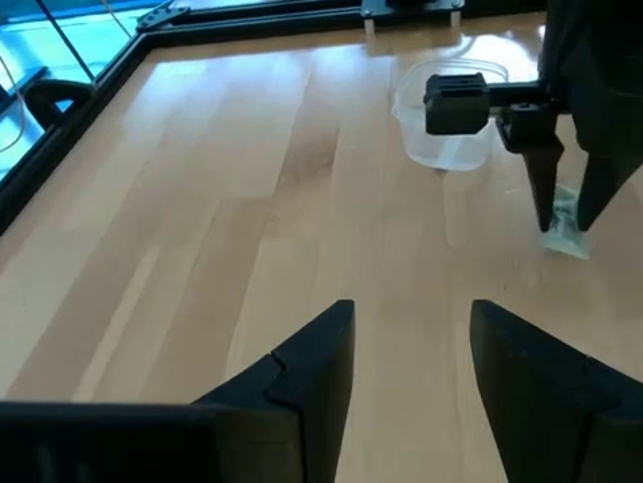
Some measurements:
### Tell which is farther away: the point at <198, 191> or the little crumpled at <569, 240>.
That's the point at <198, 191>.

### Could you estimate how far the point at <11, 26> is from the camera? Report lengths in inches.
It's about 140 in away.

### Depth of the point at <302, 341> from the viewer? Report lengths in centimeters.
I'd estimate 8 cm.

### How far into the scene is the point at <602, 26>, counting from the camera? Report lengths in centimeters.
I'd estimate 19 cm.

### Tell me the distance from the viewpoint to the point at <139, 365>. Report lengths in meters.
The point at <139, 365> sits about 0.29 m away.

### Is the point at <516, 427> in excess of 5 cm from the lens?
Yes.

